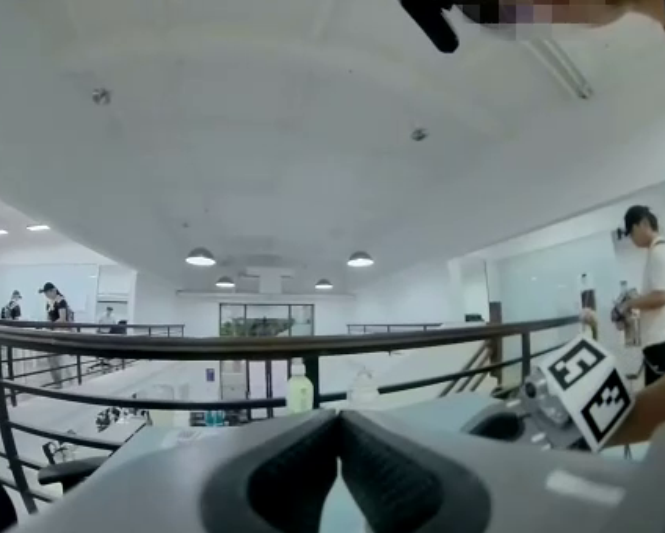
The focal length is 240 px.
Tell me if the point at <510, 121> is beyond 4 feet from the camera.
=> yes
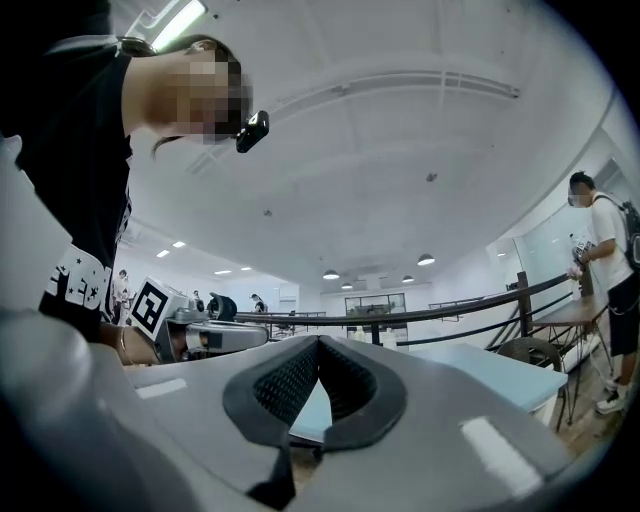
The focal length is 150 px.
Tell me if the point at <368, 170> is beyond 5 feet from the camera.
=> yes
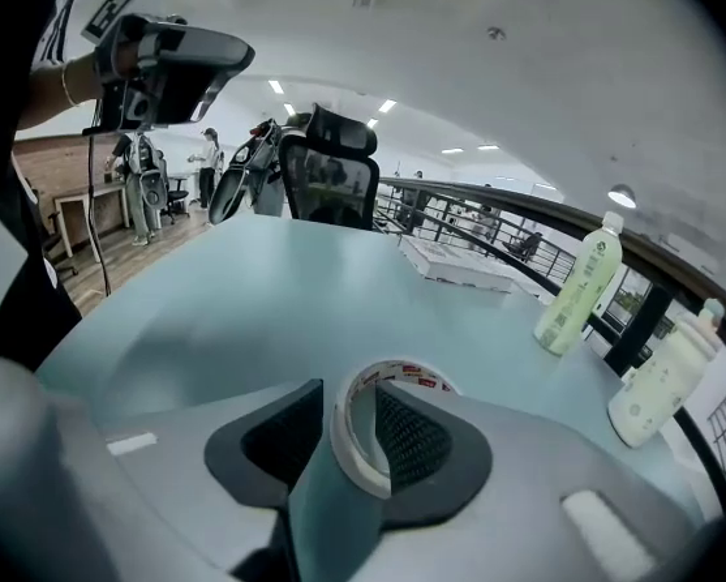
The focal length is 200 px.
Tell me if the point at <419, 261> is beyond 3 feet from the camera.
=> no
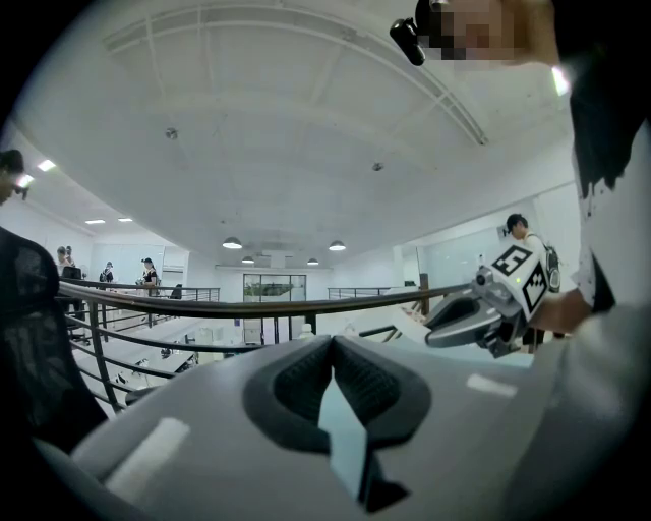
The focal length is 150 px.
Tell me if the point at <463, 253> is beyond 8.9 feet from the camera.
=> yes
